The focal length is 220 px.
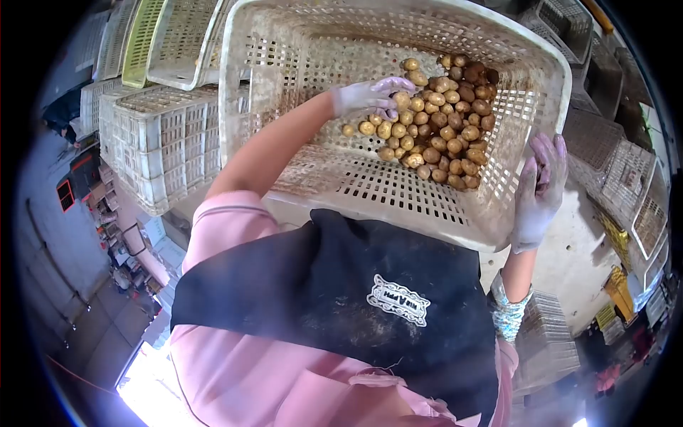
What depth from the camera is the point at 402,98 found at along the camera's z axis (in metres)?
0.343

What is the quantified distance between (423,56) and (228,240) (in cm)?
53.4

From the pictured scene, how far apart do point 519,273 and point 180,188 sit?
31.62 inches

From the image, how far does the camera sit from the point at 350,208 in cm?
34.1

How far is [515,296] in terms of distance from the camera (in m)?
0.267

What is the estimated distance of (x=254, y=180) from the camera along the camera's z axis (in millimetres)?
290

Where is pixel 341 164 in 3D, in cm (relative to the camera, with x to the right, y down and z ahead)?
(-2.4, -13.0, 47.9)

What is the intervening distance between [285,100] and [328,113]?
199mm

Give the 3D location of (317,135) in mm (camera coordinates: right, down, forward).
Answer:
(-94, -238, 558)

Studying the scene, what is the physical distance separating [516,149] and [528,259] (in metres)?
0.194

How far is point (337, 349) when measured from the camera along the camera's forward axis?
143 millimetres

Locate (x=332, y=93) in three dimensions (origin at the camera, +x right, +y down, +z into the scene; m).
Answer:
(-0.033, -0.221, 0.324)

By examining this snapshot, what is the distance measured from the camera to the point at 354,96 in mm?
321

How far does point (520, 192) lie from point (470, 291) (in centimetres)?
14.6

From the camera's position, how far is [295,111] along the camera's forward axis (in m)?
0.307

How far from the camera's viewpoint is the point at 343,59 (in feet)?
1.405

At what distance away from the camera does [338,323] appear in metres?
0.157
